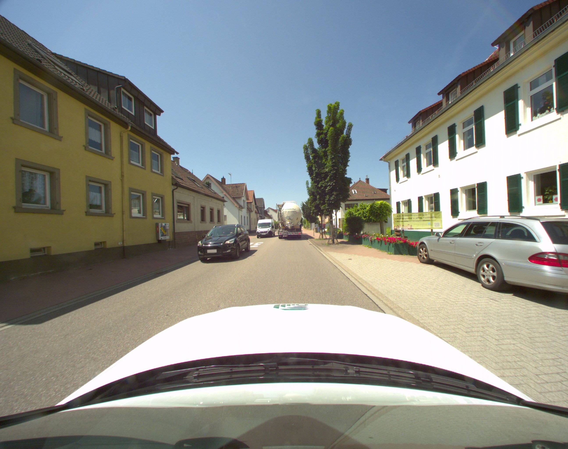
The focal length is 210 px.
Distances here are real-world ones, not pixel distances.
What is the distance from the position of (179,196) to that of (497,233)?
56.3 feet

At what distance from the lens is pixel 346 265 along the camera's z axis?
24.6ft

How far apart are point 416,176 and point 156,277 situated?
17422mm

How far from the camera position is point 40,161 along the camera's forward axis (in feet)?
23.3

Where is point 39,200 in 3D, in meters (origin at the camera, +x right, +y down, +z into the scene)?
(-9.08, -0.81, 7.77)

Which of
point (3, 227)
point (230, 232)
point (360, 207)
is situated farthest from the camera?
point (360, 207)

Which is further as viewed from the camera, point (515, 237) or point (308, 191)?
point (308, 191)

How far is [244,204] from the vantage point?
38.2 metres

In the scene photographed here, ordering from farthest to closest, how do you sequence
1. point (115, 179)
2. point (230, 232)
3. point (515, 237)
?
point (230, 232)
point (115, 179)
point (515, 237)

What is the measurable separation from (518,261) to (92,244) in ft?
43.5

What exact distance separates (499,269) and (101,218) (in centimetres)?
1337

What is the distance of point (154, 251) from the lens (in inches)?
506

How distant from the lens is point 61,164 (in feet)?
25.4

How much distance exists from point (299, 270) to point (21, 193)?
8925 mm

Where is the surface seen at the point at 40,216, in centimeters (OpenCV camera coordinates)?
(-822, -23, 705)

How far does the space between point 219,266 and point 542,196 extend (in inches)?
503

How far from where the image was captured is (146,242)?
12121 mm

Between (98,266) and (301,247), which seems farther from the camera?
(301,247)

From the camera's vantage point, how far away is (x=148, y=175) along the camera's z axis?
12554 millimetres

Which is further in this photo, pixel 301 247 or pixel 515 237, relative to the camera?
pixel 301 247

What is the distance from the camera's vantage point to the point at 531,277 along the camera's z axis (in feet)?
11.4

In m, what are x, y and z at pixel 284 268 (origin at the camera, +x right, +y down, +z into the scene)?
(-0.12, 1.53, 7.38)

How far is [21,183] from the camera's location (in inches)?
259
